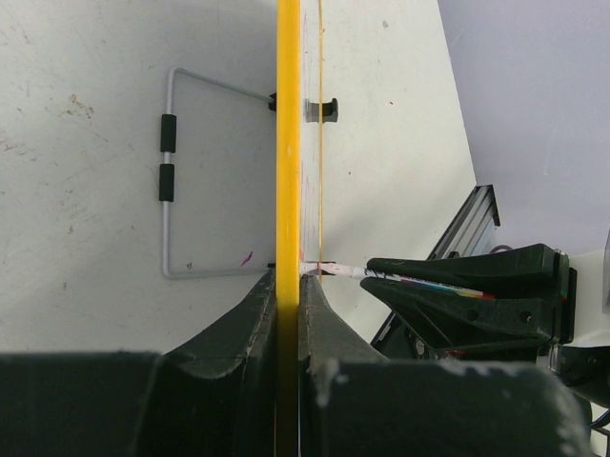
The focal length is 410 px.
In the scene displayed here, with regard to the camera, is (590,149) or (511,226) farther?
(511,226)

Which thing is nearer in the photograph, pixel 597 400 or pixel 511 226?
pixel 597 400

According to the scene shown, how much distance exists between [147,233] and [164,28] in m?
0.147

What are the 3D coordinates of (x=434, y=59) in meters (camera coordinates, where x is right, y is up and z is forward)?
(0.196, 0.257, 0.626)

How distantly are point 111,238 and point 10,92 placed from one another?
97 mm

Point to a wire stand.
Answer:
(168, 171)

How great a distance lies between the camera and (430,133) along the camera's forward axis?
61.5 centimetres

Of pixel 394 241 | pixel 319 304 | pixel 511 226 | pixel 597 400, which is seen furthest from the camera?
pixel 511 226

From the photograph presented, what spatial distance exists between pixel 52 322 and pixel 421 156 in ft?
1.641

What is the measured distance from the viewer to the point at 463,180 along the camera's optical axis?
0.717 meters

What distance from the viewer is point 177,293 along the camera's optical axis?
0.984 ft

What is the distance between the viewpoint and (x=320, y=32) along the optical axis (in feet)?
1.377

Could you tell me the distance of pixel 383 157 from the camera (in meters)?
0.515

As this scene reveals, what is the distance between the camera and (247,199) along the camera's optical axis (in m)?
0.351

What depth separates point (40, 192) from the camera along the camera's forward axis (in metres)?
0.235

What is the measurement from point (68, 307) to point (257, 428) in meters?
0.214

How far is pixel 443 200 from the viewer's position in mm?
652

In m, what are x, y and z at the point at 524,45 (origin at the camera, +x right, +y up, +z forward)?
(0.341, 0.284, 0.636)
